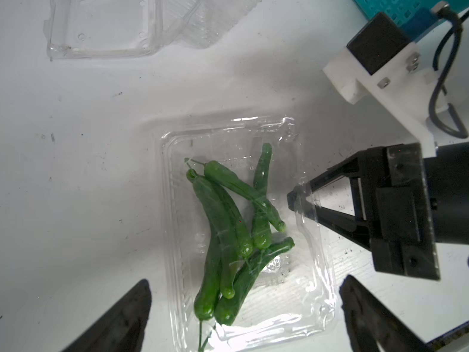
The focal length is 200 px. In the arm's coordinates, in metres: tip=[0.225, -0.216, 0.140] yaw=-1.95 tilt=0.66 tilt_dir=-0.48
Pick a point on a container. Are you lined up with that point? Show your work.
Container: at (288, 309)
Going straight down, the gripper lands at: (234, 256)
Error right in the image ≈ 0.061 m
Error up in the image ≈ -0.061 m
Image right, in the arm's axes = (cos(yaw), sin(yaw)) = (cos(-1.95), sin(-1.95)) = (-0.370, -0.929)
Image up, in the arm's axes = (-sin(yaw), cos(yaw)) = (0.929, -0.370)
Move = error right × image right + error up × image up = 0.061 × (-0.370, -0.929) + (-0.061) × (0.929, -0.370) = (-0.079, -0.034) m
New position = tip + move = (0.225, -0.216) + (-0.079, -0.034) = (0.146, -0.250) m
Length of the move = √((-0.079)² + (-0.034)²) = 0.086 m
Lined up (within 0.02 m)? 0.086 ≥ 0.02, so no
